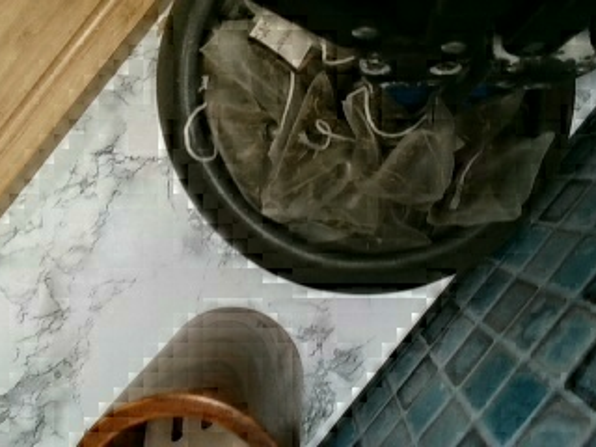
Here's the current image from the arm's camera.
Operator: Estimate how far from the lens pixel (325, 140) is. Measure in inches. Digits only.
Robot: 8.1
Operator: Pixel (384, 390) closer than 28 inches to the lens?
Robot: yes
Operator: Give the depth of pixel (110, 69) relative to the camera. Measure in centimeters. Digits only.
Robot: 34.3
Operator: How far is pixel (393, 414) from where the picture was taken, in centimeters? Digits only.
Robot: 32.5
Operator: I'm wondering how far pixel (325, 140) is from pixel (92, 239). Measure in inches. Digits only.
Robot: 8.2
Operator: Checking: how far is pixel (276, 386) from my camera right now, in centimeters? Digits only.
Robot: 26.8
